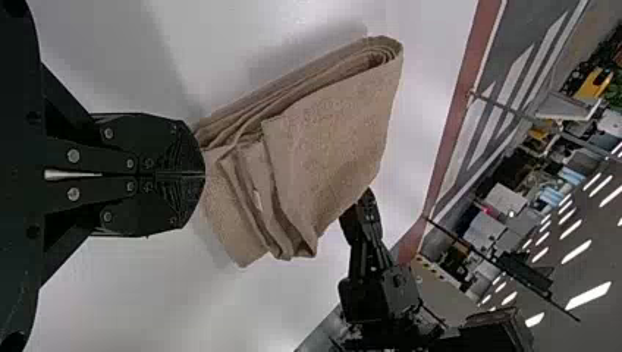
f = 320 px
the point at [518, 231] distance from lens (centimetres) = 791
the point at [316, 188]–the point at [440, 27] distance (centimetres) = 26
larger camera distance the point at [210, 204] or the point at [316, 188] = point at [316, 188]
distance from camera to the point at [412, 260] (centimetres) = 625
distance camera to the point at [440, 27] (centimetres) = 39
